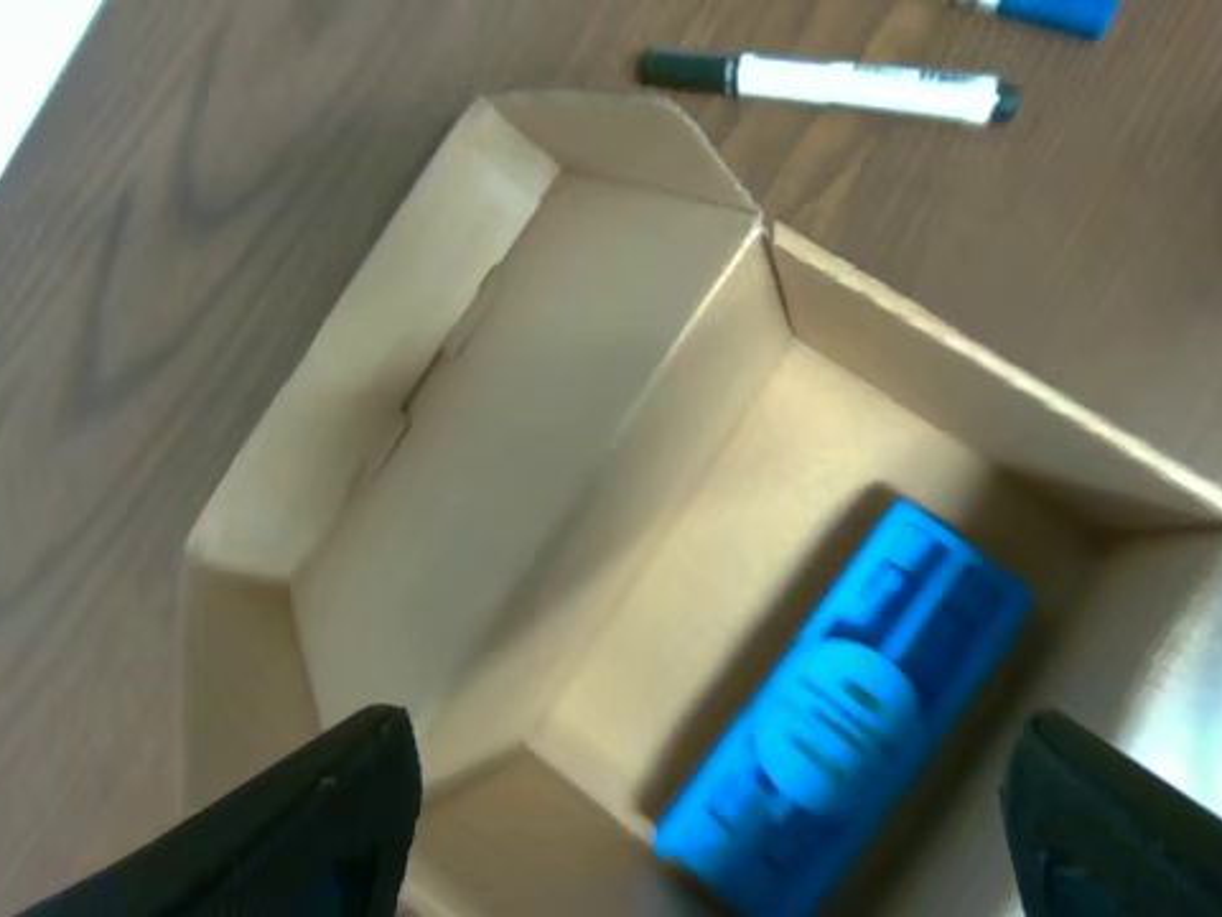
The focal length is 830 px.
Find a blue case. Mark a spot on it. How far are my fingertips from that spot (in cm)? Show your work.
Where the fingertips would meet: at (695, 753), depth ≈ 9.5 cm
Blue case: at (780, 811), depth ≈ 26.4 cm
Ahead = object depth - fingertip depth = 26.4 - 9.5 = 16.9 cm
Right of the fingertips ≈ 2.5 cm
Down from the fingertips ≈ 7.9 cm
Total distance = √(ahead² + right² + down²) = √(16.9² + 2.5² + 7.9²) = 18.8 cm
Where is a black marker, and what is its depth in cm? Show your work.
Location: (961, 98)
Edges: (642, 58), (1019, 104)
Size in pixels = √((1019 - 642)² + (104 - 58)²) = 380 px
Actual size ≈ 14.1 cm
Depth = focal length × actual size / size in pixels = 830 × 14.1 / 380 = 30.8 cm
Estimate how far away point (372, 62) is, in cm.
34.9
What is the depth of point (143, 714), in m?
0.332
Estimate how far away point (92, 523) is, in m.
0.347
